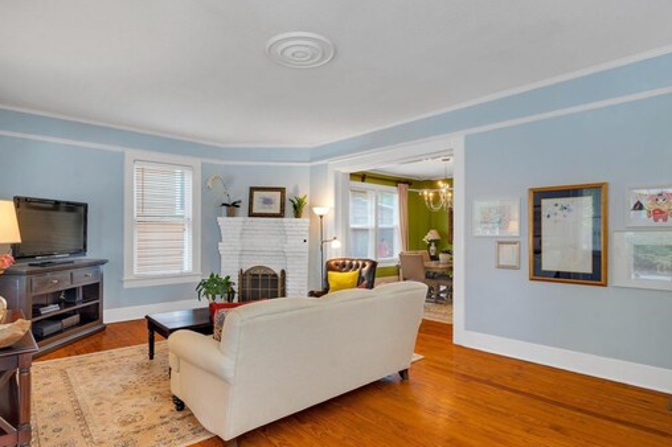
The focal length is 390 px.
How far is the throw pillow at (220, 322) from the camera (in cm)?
239.3
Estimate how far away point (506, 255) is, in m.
4.01
